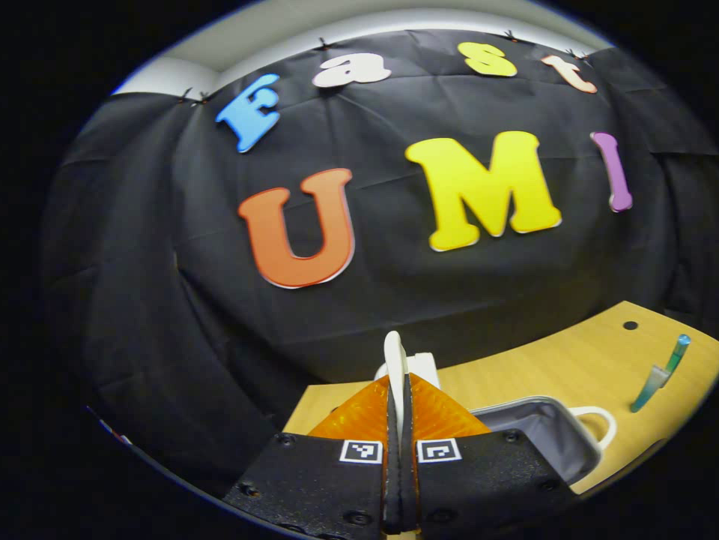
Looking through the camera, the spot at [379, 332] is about 22.4 inches away.
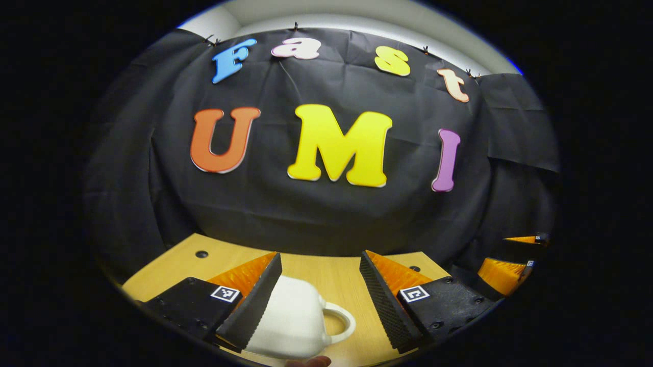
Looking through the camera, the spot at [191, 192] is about 17.5 inches away.
